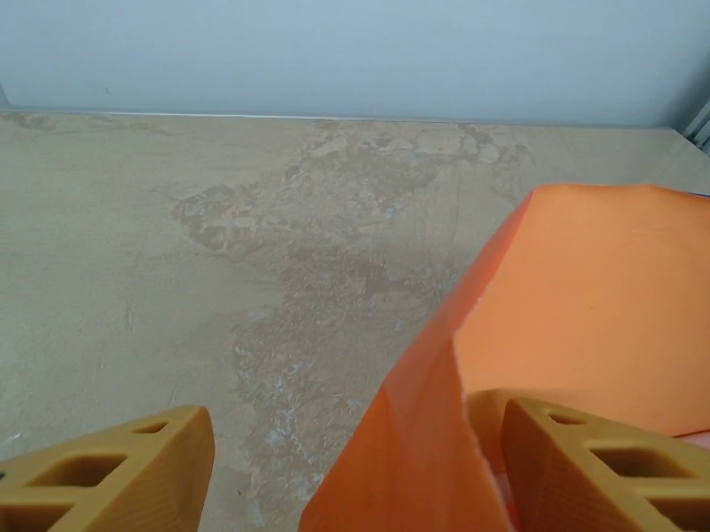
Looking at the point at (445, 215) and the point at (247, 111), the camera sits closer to the point at (445, 215).
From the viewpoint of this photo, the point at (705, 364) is 101 mm away.
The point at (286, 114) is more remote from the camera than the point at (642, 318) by 438 mm.
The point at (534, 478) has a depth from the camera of 79 mm.
